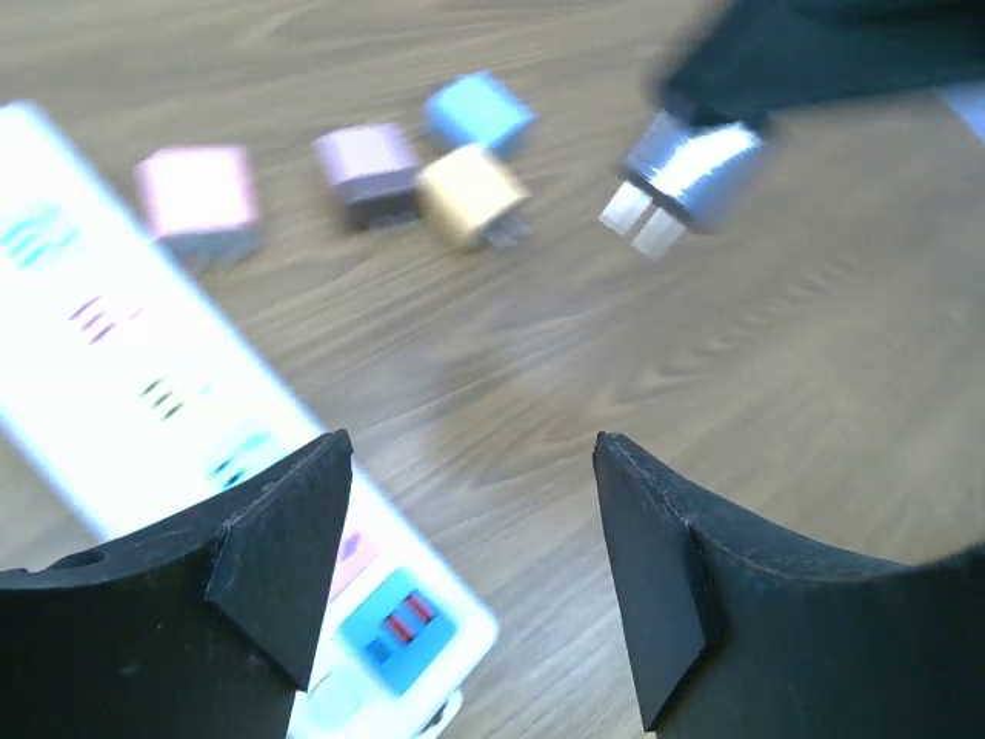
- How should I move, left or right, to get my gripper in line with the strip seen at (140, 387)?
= left
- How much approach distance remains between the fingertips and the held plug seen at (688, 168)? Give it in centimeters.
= 6.3
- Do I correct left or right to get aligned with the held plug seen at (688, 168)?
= right
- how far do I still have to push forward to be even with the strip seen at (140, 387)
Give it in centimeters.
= 5.9
